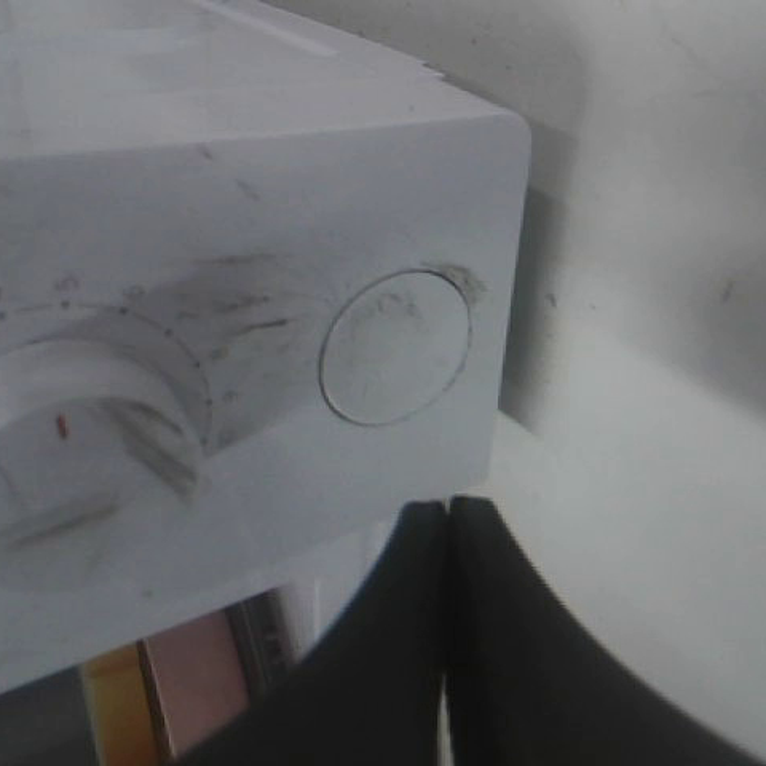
From the lens, the dial at x=51, y=463 is about eleven centimetres away.
The round button at x=396, y=345 measures three centimetres across.
